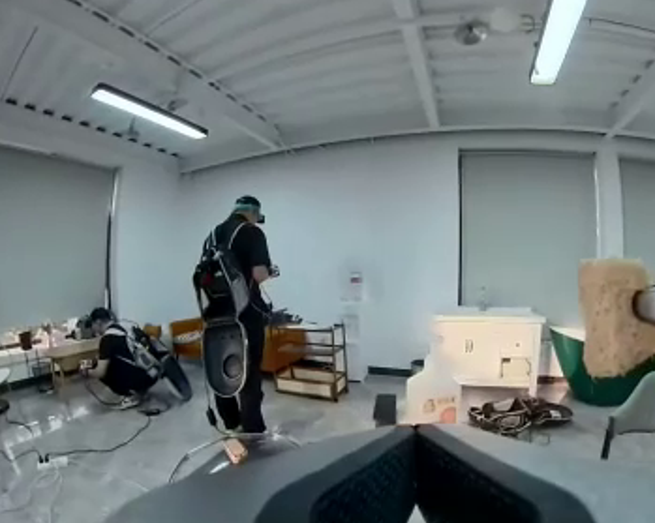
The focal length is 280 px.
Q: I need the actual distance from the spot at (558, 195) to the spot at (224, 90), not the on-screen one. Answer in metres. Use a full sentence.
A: As the crow flies, the spot at (558, 195) to the spot at (224, 90) is 3.39 m.
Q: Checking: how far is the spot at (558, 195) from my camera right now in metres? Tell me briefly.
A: The camera depth at the spot at (558, 195) is 2.22 m.
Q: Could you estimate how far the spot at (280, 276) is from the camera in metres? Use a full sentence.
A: The range from the camera to the spot at (280, 276) is 3.36 m.
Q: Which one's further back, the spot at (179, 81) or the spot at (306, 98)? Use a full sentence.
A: Between the spot at (179, 81) and the spot at (306, 98), the one lying at greater depth is the spot at (306, 98).
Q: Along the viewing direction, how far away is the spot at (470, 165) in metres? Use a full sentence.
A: The spot at (470, 165) lies at roughly 2.61 m from the camera.
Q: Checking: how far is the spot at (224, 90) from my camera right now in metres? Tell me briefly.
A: The spot at (224, 90) sits 2.45 m from the camera.
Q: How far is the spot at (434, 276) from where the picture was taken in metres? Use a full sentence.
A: In camera coordinates, the spot at (434, 276) has a depth of 2.68 m.
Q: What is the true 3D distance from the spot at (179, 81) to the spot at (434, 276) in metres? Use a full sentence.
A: The distance separating the spot at (179, 81) and the spot at (434, 276) is roughly 2.86 m.
